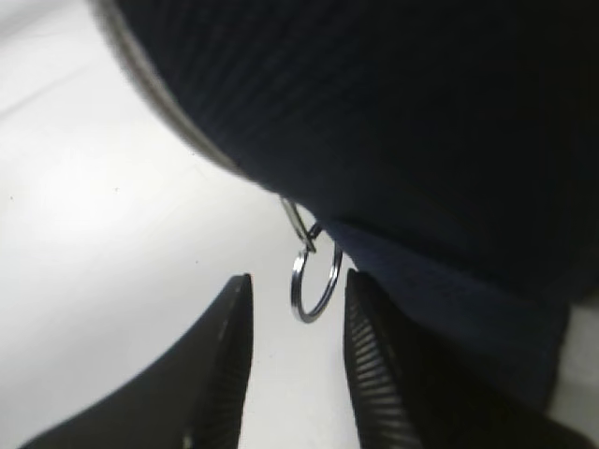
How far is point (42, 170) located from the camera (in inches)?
11.79

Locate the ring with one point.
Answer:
(314,282)

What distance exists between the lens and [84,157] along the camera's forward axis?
293 millimetres

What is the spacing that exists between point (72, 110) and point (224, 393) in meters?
0.304

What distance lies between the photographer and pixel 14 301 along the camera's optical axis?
244mm

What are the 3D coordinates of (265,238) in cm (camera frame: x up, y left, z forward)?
(-1.5, 1.7, 21.6)

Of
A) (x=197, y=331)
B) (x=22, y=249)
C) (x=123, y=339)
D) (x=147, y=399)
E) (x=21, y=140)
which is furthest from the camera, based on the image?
(x=21, y=140)

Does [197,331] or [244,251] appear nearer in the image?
[197,331]

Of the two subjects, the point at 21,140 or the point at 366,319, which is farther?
the point at 21,140

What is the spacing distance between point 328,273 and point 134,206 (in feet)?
0.405

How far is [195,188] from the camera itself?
0.248 meters

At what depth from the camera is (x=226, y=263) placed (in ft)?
0.706

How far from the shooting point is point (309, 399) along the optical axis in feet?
0.560

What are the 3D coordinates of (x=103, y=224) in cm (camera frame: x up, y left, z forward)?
(-1.0, 10.9, 25.5)

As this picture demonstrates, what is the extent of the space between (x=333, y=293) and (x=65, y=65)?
0.303 metres

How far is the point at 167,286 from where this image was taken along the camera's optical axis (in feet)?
0.717

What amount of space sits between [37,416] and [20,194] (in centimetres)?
14.9

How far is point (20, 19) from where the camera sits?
44.1 cm
